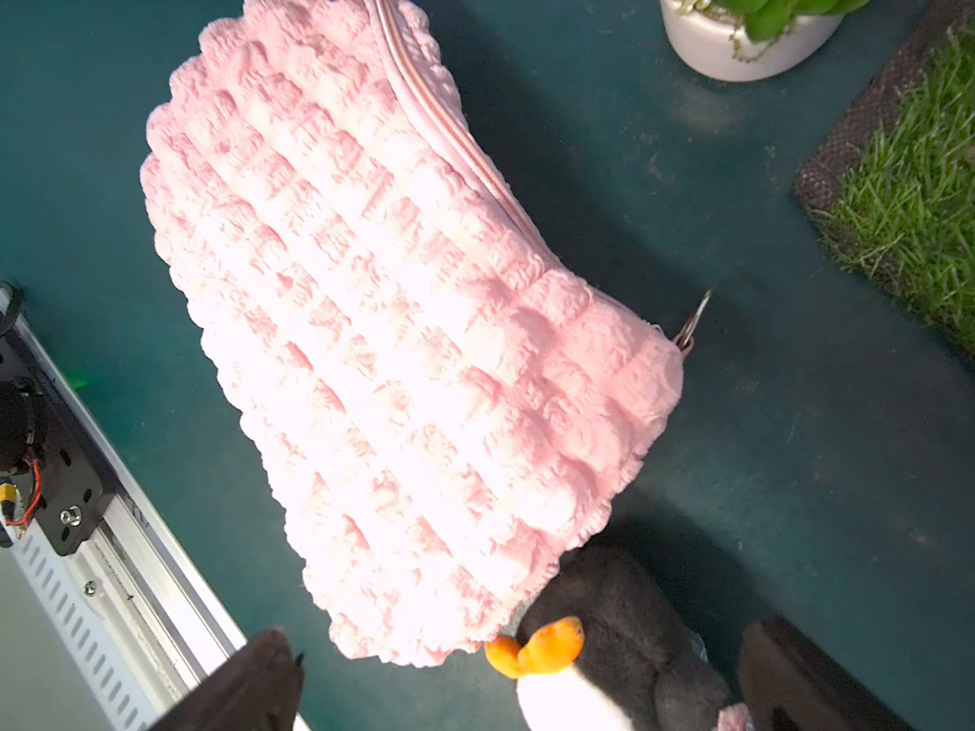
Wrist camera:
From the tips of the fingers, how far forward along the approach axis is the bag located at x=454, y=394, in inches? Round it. The bag located at x=454, y=394: 4 in.
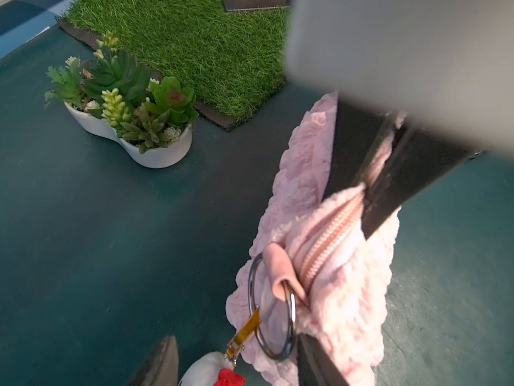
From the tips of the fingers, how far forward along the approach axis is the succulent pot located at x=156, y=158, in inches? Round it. The succulent pot located at x=156, y=158: 8 in.
